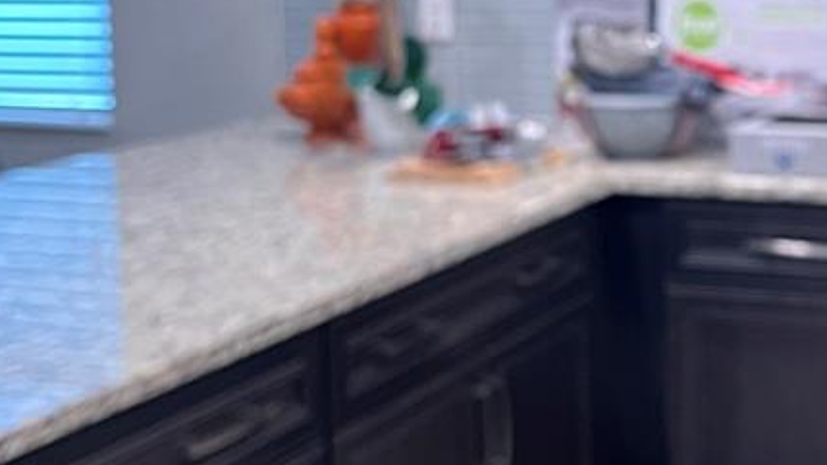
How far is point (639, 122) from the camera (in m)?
3.433
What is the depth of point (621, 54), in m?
3.474
